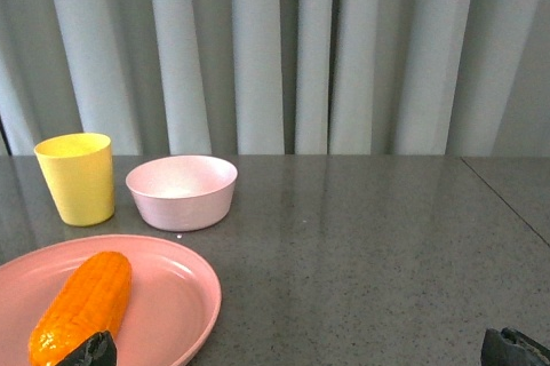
left or right for the corn near <89, 307>
left
Left/right offset of the yellow cup near <77, 164> with respect to the end effector? Use centimeters. A rough figure will do. Write numbers in words.
left eighteen centimetres
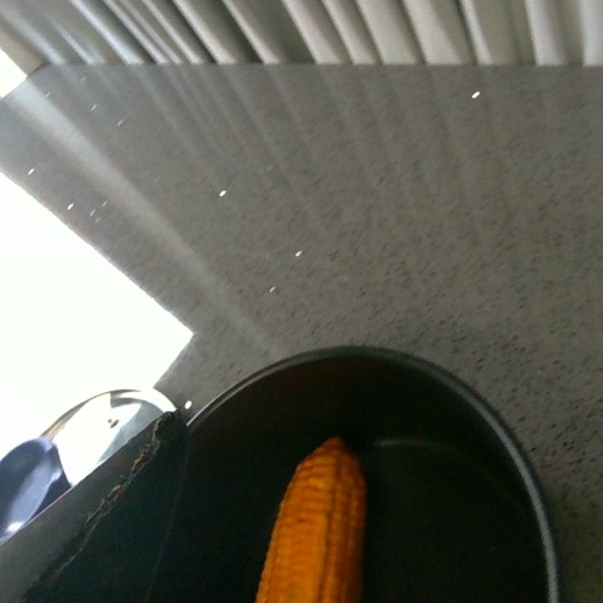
left or right for the corn near <311, 576>
left
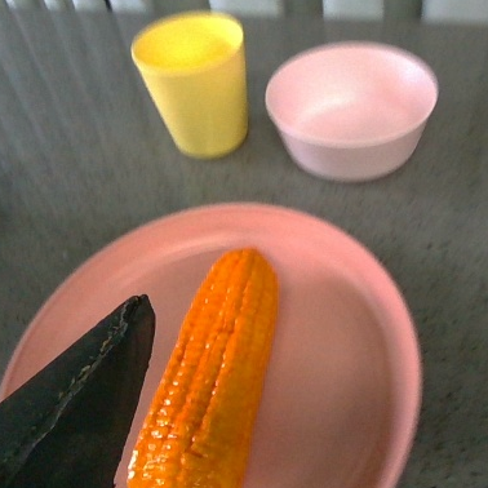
left or right for the small pink bowl near <350, 106>
right
